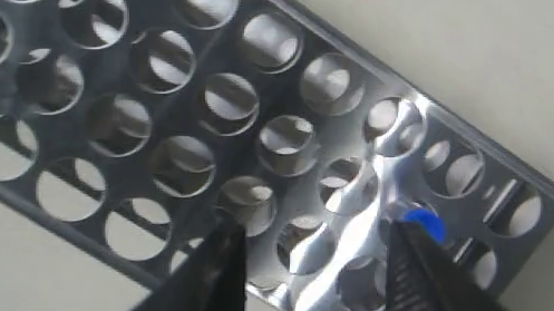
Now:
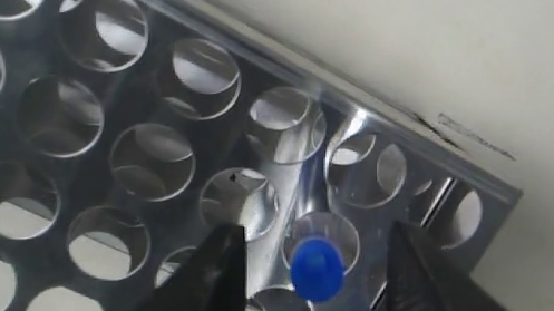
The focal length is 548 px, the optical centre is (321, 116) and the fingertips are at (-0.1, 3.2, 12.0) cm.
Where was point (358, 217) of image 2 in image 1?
[438, 204]
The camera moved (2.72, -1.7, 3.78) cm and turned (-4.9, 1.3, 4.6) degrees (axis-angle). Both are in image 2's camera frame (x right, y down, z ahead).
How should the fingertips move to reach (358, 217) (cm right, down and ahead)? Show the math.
In image 1: (438, 204)
Lens distortion: small
Without the rotation = (438, 204) rotated by (4.9, -1.3, -4.6) degrees = (429, 147)
Disparity in x = 429 − 358 = 71 px
Pixels from centre = 429 − 321 = 108 px
Depth = (focal length × move right − pixels from centre × move ahead) / disparity = (548 × 2.72 − 108 × 3.78) / 71 = (1490.56 − 408.24) / 71 = 1082.32 / 71 = 15.2 cm
Right of the camera = (x − centre x) × depth / focal length = (358 − 321) × 15.2 / 548 = 1.0 cm
Down from the camera = (y − centre y) × depth / focal length = (217 − 116) × 15.2 / 548 = 2.8 cm
From the fingertips = (right, down, depth) − fingertips = (1.0, 2.8, 15.2) − (-0.1, 3.2, 12.0) = (1.1, -0.4, 3.2) cm
Between the fingers? no
